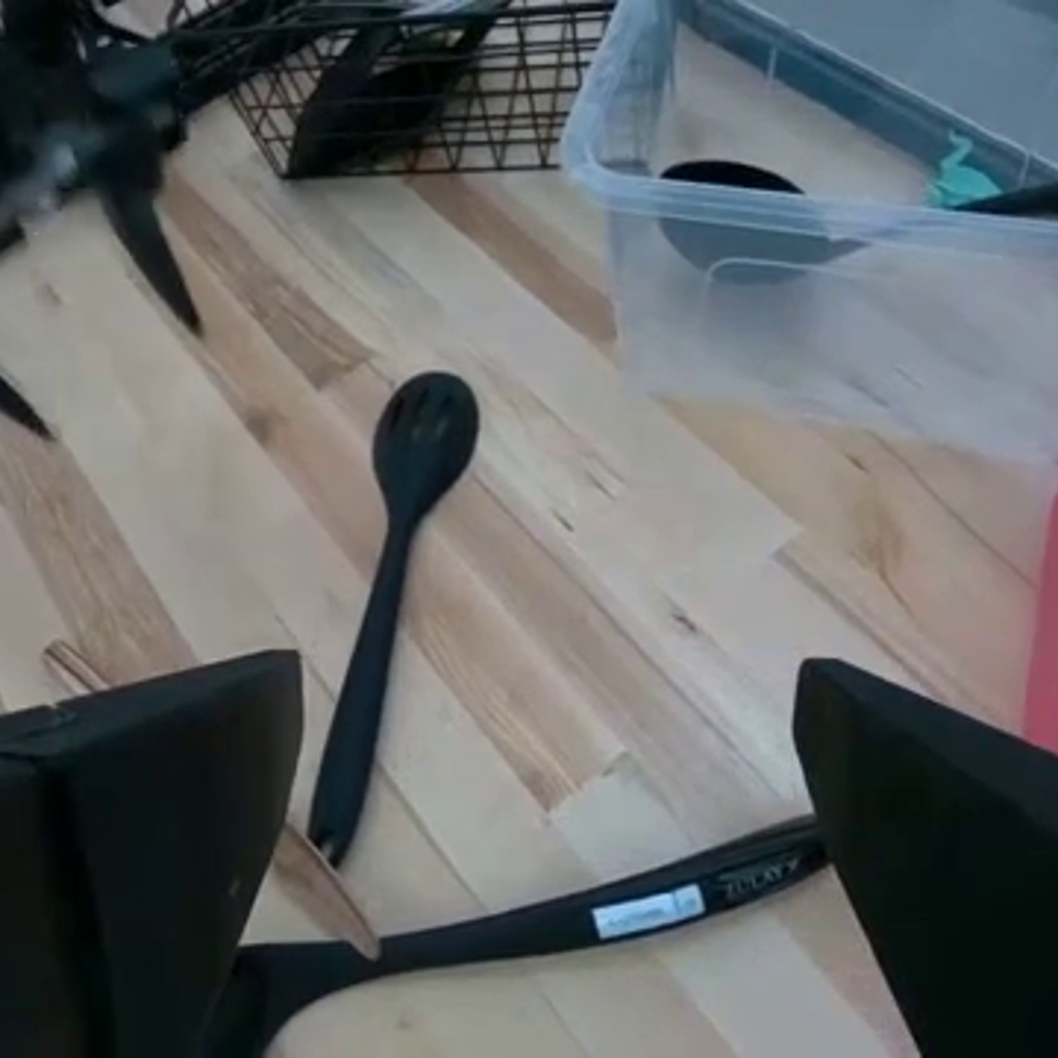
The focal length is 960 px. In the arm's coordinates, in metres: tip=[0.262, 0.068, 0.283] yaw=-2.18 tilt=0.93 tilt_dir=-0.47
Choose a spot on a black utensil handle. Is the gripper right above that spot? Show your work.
Black utensil handle: pixel (339, 792)
Going straight down, the gripper lands at: (634, 994)
Gap right in the image: about -0.117 m
Gap up in the image: about 0.079 m
Image right, in the arm's axes = (cos(yaw), sin(yaw)) = (cos(-2.18), sin(-2.18)) = (-0.572, -0.820)
Image up, in the arm's axes = (-sin(yaw), cos(yaw)) = (0.820, -0.572)
Move = gap right * image right + gap up * image up = -0.117 * (-0.572, -0.820) + 0.079 * (0.820, -0.572) = (0.132, 0.051) m
New position = tip + move = (0.262, 0.068) + (0.132, 0.051) = (0.394, 0.119) m
Length of the move = sqrt(0.132^2 + 0.051^2) = 0.142 m
Lined up (within 0.02 m)? 0.142 >= 0.02, so no
